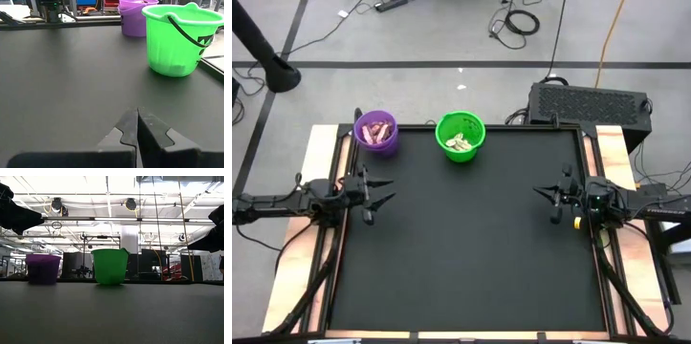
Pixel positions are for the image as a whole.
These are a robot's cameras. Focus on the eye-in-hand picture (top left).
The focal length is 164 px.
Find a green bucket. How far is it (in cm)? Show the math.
Pixel: (181, 38)
Edges: (146, 42), (214, 38)
Size in the image = sqrt((214 - 146)^2 + (42 - 38)^2) = 68 px
Actual size ≈ 13.3 cm
Depth = focal length * actual size / size in the image = 164 * 13.3 / 68 = 32.1 cm
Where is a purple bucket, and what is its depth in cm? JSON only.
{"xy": [135, 16], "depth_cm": 55.3}
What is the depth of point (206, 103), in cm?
31.0
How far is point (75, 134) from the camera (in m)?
0.237
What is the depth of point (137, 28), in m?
0.586
